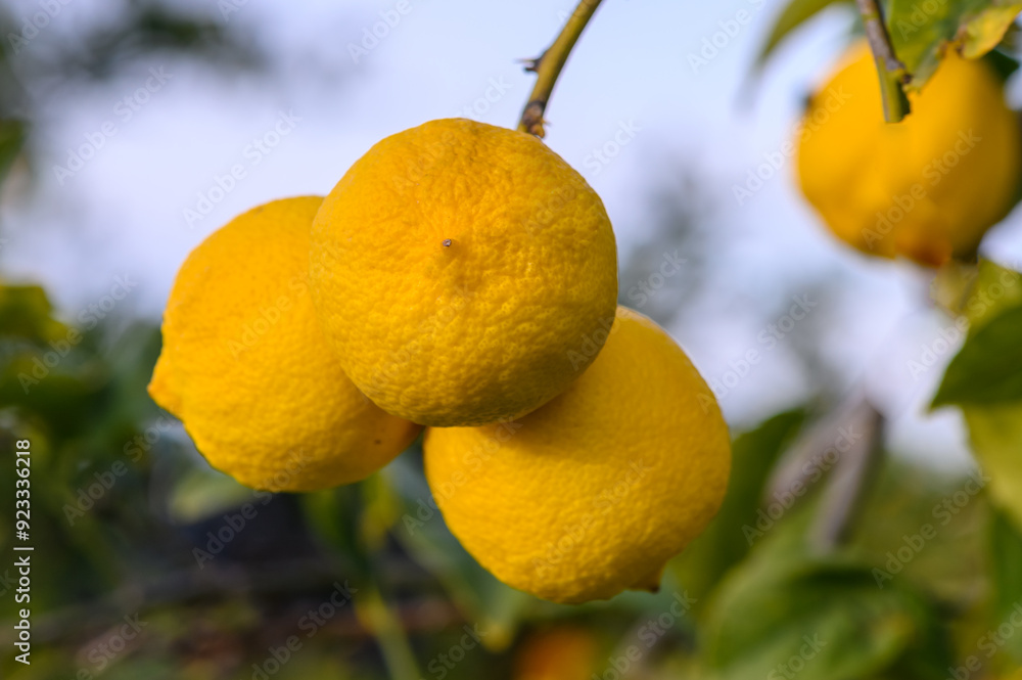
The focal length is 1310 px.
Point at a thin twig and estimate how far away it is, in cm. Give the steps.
Position in the image: (850, 484)
Endpoints: (823, 551), (879, 412)
Span in pixels = √((879 - 823)² + (551 - 412)²) = 150 px
Real span ≈ 5.1 cm
Depth = focal length × real span / span in pixels = 1310 × 5.1 / 150 = 44.5 cm
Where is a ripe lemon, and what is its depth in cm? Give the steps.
Position in the image: (463, 272)
Endpoints: (325, 201), (598, 346)
Span in pixels = √((598 - 325)² + (346 - 201)²) = 309 px
Real span ≈ 6.2 cm
Depth = focal length × real span / span in pixels = 1310 × 6.2 / 309 = 26.3 cm
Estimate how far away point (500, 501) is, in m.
0.29
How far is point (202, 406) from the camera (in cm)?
29.4
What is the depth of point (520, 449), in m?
0.29
